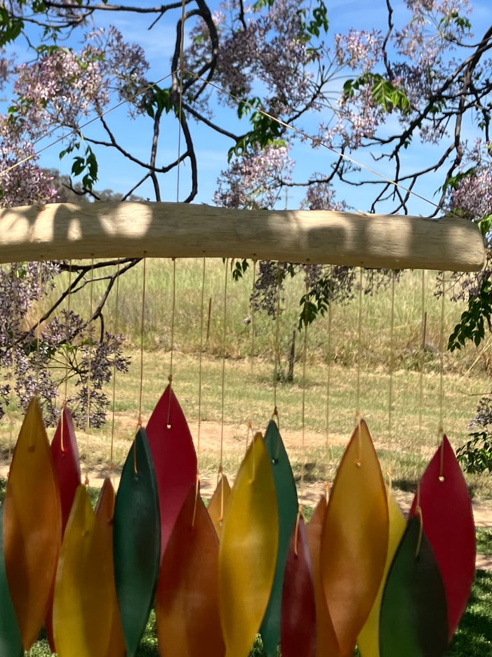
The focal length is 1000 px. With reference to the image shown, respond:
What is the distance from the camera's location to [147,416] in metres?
10.9

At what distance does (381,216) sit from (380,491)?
0.38m

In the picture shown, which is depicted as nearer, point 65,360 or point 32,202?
point 32,202

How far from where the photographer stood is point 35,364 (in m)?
4.35

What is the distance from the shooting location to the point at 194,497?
1414mm

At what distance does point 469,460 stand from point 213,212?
16.0ft

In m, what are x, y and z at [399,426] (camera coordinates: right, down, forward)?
(1.63, 1.04, 10.97)

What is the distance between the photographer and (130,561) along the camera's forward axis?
54.8 inches

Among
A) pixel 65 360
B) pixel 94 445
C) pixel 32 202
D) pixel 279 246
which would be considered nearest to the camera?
pixel 279 246

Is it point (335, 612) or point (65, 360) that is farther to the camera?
point (65, 360)

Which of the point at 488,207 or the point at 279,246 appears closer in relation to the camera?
the point at 279,246

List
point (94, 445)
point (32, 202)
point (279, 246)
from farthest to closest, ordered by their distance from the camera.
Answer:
point (94, 445)
point (32, 202)
point (279, 246)

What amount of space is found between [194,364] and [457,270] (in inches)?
426

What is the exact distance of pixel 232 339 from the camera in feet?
40.3

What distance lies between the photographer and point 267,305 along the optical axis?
4505 millimetres

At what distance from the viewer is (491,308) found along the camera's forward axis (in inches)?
210

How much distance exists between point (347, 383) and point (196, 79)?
24.5 ft

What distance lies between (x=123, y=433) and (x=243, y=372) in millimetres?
3256

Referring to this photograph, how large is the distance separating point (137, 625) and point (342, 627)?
0.93ft

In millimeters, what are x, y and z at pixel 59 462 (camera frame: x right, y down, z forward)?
(-275, 197, 1466)

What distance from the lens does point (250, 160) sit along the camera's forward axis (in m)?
4.51

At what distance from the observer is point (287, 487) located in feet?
5.04

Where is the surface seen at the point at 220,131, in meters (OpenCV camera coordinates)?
(-0.11, -0.87, 4.36)
